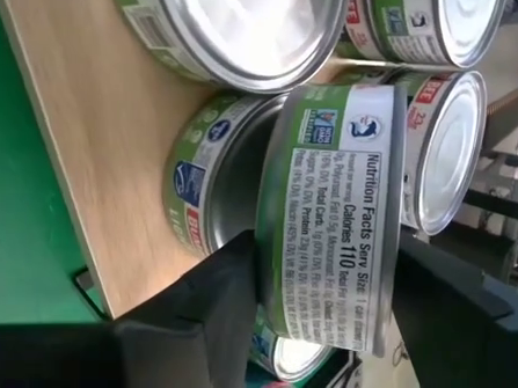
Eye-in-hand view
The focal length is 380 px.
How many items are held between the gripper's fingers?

just one

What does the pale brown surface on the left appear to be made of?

wood

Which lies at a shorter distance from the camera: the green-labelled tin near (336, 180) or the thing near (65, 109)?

the green-labelled tin

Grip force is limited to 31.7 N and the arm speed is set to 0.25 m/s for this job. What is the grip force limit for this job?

31.7 N

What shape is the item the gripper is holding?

It is a short, round cylinder.

